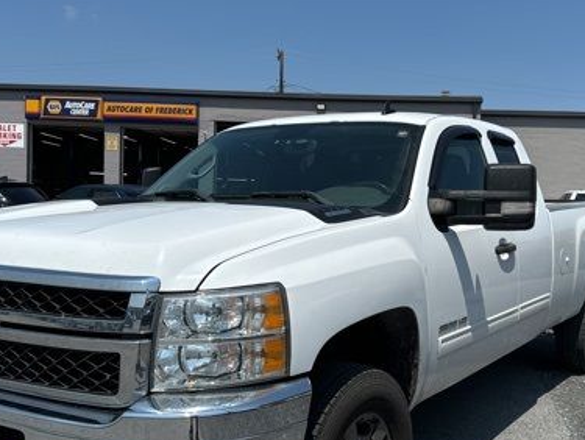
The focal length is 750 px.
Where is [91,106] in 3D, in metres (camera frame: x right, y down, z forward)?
(-7.69, -4.31, 29.53)

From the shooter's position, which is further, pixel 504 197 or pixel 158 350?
pixel 504 197

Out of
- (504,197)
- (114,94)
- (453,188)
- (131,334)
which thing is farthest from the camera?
(114,94)

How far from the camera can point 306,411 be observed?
2.62 metres

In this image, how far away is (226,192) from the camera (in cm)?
405

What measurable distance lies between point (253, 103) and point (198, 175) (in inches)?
1001

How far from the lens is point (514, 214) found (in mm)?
3660

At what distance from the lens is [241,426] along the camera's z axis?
7.96ft

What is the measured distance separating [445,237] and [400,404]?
97cm

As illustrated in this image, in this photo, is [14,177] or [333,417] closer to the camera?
[333,417]

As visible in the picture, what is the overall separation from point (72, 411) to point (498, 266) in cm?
267

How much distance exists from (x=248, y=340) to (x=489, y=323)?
2.14 m

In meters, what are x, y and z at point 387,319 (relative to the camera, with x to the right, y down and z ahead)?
(0.42, 0.44, 3.29)

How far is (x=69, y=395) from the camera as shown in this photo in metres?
2.54

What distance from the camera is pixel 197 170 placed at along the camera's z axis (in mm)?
4494

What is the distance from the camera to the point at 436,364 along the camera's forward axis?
3.65 m

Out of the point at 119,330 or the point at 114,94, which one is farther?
the point at 114,94

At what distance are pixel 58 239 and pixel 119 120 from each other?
2777 centimetres

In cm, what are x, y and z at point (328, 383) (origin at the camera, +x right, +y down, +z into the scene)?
(14, 63, 287)

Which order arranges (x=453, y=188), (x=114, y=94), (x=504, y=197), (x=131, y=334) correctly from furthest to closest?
(x=114, y=94)
(x=453, y=188)
(x=504, y=197)
(x=131, y=334)

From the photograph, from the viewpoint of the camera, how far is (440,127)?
4.26 metres

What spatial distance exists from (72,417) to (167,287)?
21.5 inches

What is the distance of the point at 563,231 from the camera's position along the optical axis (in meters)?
5.63
